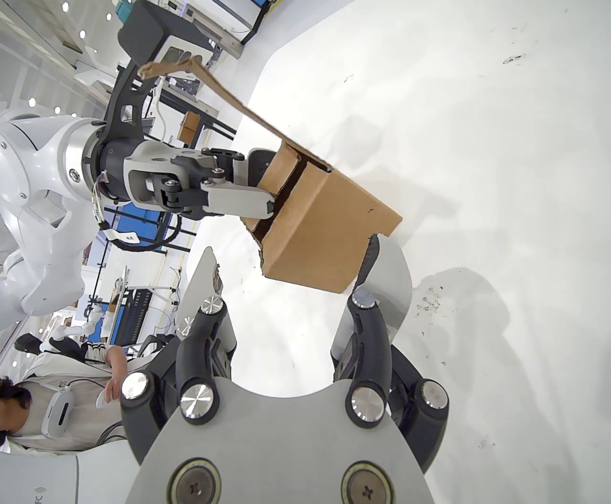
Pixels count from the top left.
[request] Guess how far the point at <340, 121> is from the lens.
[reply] I'd say 25.8 centimeters.
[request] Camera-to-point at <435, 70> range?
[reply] Approximately 17.2 centimeters.
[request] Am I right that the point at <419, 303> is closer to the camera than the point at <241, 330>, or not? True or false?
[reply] True
